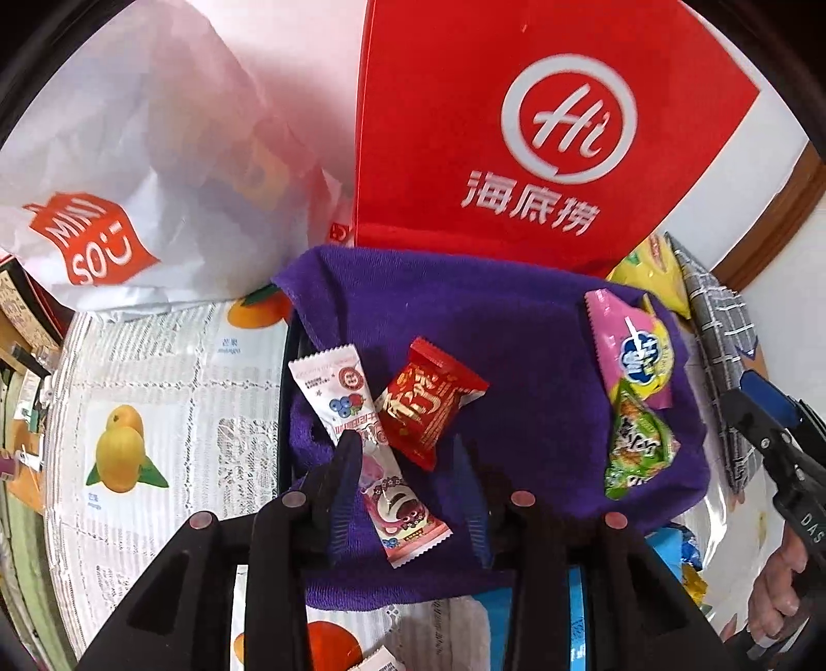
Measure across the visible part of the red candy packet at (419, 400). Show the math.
Actual size ≈ 4.0 cm
Endpoints: (391, 381), (450, 421)
Size in pixels = √((450 − 391)² + (421 − 381)²) = 71 px
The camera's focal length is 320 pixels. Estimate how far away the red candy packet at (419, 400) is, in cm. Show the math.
Distance = focal length × actual size ÷ size in pixels = 320 × 4.0 ÷ 71 = 18.0 cm
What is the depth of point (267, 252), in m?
0.182
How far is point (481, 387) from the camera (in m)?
0.196
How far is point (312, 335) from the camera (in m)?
0.185
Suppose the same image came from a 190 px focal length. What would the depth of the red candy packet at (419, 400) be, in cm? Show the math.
Distance = focal length × actual size ÷ size in pixels = 190 × 4.0 ÷ 71 = 10.7 cm
